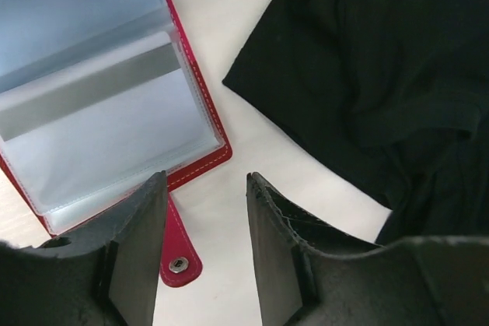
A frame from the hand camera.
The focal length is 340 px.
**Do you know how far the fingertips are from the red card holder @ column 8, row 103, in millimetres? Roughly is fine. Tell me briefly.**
My estimate: 90mm.

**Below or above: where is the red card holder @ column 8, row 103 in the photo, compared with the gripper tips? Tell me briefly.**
The red card holder @ column 8, row 103 appears above the gripper tips in the photo.

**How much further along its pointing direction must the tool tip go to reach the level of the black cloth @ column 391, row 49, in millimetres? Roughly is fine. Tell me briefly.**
67mm or so.

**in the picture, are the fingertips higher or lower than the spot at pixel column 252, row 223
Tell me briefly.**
In the picture, the fingertips appear higher than the spot at pixel column 252, row 223.

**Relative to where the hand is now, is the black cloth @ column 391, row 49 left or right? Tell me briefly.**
Confirmed: right.

